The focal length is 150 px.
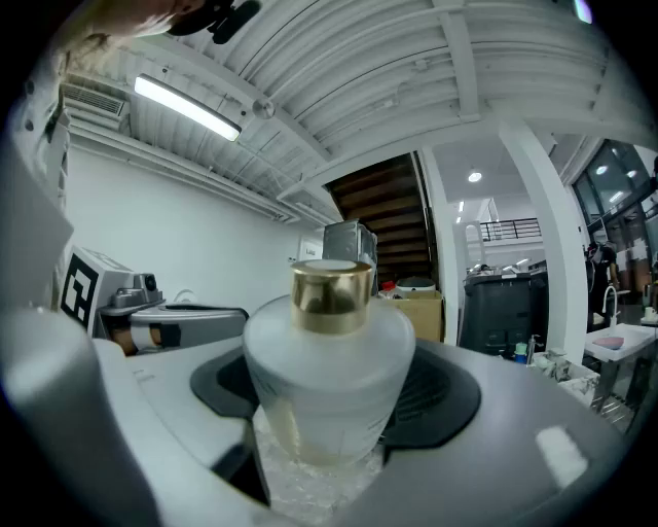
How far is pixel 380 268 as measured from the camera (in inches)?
127.87

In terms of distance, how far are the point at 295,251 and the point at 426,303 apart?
2.936 meters

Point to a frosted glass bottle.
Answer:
(329, 370)

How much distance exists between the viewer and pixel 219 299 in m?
2.106

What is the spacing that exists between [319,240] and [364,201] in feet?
6.495

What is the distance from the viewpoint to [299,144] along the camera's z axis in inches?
58.66

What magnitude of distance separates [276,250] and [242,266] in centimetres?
76.8

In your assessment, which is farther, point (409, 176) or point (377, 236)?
point (377, 236)

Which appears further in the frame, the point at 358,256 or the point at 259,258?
the point at 259,258

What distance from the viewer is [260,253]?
2755mm

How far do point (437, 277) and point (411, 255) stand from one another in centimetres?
64.8

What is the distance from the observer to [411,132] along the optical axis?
114.2 centimetres

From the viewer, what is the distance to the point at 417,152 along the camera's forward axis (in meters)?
1.734

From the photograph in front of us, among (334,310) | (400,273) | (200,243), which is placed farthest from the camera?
(400,273)

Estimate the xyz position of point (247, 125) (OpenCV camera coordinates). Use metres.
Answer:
(-0.967, -1.556, 1.316)

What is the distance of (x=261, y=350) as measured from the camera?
0.053m

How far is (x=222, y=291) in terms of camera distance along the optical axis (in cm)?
215.7

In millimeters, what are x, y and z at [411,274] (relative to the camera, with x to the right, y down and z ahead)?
(1581, 266, 2871)
